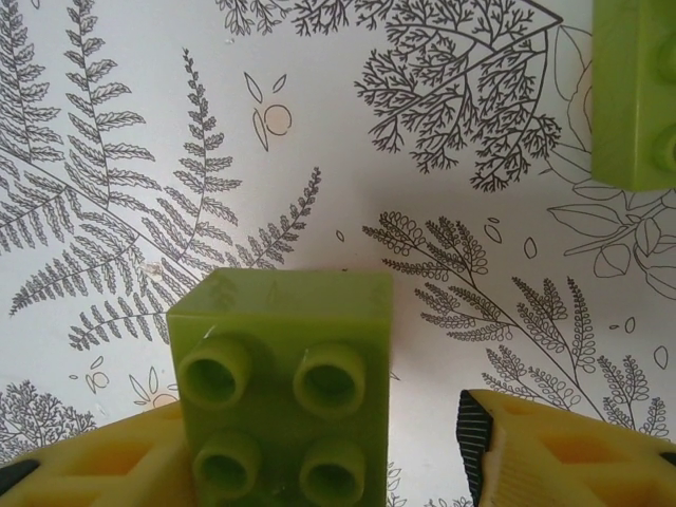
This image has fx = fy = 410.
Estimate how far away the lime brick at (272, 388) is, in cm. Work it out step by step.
Actual size ≈ 3.2 cm
Opposite edges: (179, 388), (389, 388)
Size in pixels = 389 - 179 = 210 px
Distance = focal length × actual size / size in pixels = 410 × 3.2 / 210 = 6.2 cm
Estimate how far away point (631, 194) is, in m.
0.098
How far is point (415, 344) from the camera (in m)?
0.118
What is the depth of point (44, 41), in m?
0.105
